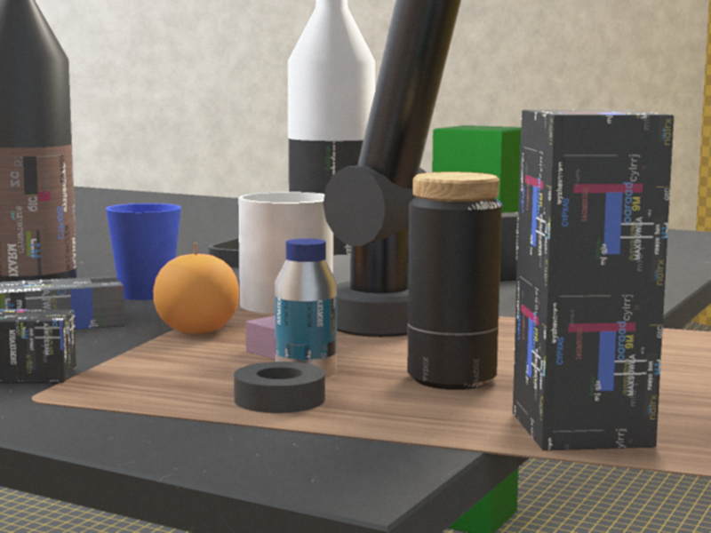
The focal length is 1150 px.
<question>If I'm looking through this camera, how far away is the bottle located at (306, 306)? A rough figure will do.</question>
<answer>84cm.</answer>
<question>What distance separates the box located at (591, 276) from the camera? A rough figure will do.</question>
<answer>68cm.</answer>
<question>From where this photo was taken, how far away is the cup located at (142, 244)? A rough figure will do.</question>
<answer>111cm.</answer>
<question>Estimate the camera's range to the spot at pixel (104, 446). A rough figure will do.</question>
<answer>70cm.</answer>
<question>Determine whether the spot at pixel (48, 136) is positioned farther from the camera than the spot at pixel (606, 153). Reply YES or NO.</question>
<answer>YES.</answer>
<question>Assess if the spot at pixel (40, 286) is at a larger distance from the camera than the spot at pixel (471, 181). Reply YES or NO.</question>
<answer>YES.</answer>
